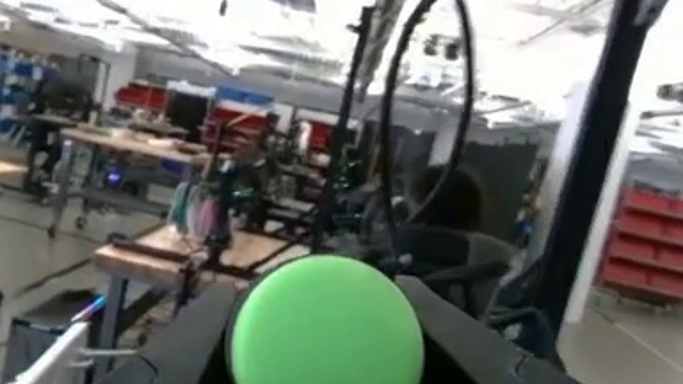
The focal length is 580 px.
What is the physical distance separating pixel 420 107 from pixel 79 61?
315.5 cm

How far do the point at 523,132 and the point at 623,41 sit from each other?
189.61 inches

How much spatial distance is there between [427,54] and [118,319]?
3.974 m

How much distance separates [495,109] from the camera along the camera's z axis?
17.365 feet

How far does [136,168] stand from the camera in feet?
16.900

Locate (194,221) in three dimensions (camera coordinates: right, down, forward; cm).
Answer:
(-60.1, 12.0, 229.3)

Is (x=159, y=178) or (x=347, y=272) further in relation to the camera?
(x=159, y=178)

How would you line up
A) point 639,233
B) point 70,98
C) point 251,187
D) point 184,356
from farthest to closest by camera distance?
point 639,233 → point 70,98 → point 251,187 → point 184,356

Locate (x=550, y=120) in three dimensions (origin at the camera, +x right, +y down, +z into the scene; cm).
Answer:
(177.0, -61.4, 523.4)

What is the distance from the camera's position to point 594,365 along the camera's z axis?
4.358m

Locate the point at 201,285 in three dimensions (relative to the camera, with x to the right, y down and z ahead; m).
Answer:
(-0.483, 0.322, 1.932)

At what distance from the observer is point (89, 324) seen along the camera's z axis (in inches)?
82.33

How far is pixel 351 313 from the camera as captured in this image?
0.078 metres

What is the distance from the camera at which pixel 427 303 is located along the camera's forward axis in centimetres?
9.6

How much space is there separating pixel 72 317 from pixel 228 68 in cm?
368.4

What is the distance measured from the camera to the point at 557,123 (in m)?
5.209

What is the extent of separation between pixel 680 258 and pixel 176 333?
6.534 meters

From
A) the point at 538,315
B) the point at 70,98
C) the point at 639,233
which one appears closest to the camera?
the point at 538,315

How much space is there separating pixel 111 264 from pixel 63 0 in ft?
13.309

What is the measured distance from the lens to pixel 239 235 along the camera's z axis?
2.582 meters

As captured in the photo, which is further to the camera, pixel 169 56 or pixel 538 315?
pixel 169 56

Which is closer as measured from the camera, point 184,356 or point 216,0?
point 184,356

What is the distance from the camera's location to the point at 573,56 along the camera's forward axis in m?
5.166
